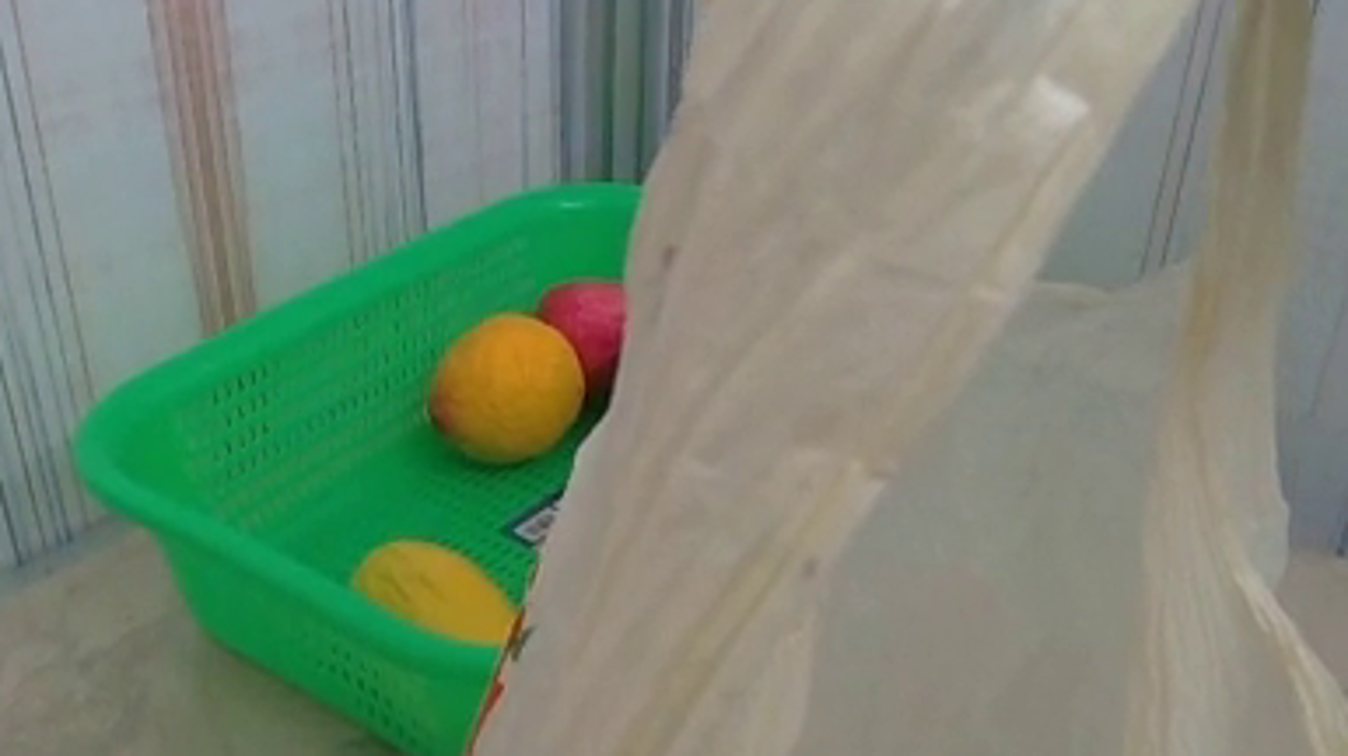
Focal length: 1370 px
> Based on the photo, is the yellow fruit at <512, 386> narrow enough to grip with fingers that open to 3 centimeters? Answer yes or no.
no
> Measured against the green basket at <278, 449>, does the yellow fruit at <512, 386> sit left or right in the frame?
right
